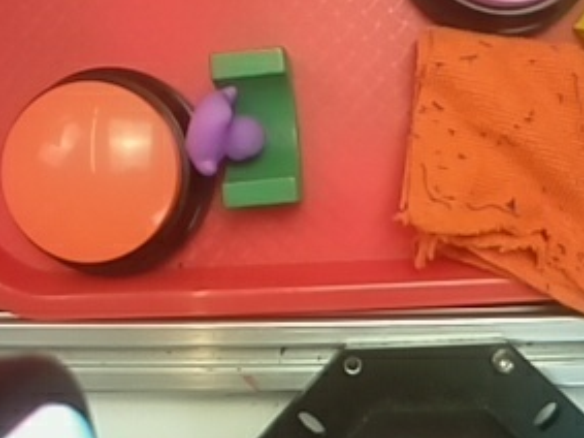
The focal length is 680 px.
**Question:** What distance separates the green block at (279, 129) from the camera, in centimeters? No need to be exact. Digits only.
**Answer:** 27

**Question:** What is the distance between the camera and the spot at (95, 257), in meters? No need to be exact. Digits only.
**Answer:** 0.27

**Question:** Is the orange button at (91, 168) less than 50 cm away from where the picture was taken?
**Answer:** Yep

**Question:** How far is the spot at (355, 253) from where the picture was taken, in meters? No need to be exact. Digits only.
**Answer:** 0.29

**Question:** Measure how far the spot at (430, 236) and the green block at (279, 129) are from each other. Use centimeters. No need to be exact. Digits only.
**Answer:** 7

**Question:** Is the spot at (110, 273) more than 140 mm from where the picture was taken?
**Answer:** Yep

